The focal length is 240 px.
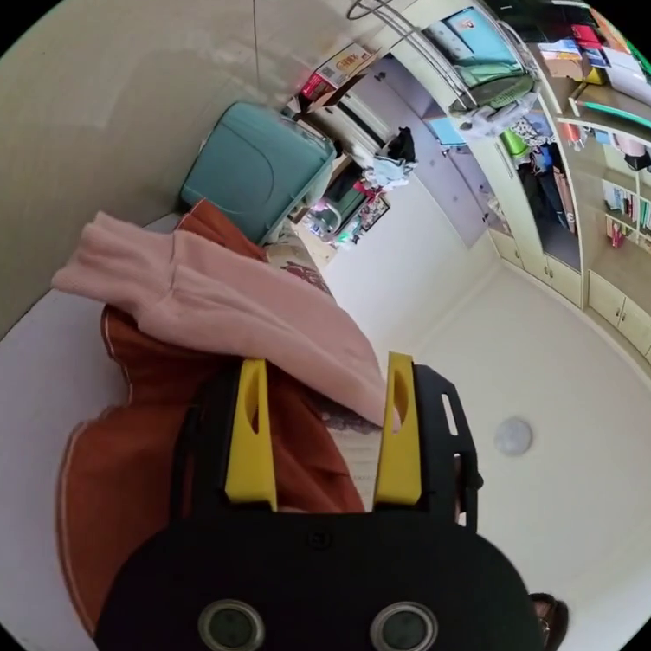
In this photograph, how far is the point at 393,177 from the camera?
173.6cm

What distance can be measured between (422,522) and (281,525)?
0.03 meters

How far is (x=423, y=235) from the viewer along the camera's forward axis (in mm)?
2821

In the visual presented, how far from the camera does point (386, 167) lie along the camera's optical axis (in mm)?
1609

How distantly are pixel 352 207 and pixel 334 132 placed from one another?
707mm

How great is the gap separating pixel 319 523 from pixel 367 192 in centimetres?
238.7

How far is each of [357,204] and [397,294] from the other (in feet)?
5.06

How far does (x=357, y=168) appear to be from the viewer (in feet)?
6.02

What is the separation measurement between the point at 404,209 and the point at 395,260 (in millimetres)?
657

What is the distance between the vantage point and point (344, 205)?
6.769 feet

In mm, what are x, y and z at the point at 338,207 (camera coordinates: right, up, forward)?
(120, 1071, 2068)

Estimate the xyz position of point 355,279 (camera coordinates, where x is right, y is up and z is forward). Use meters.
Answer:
(0.379, 0.595, 3.066)

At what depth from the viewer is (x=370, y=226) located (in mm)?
2722

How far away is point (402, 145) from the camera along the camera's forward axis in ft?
4.78

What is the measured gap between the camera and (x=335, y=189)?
190.5 centimetres

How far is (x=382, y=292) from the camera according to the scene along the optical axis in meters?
3.23

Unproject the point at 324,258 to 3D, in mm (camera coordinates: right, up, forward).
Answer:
(-16, 812, 2885)

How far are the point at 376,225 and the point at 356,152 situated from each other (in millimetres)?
1115
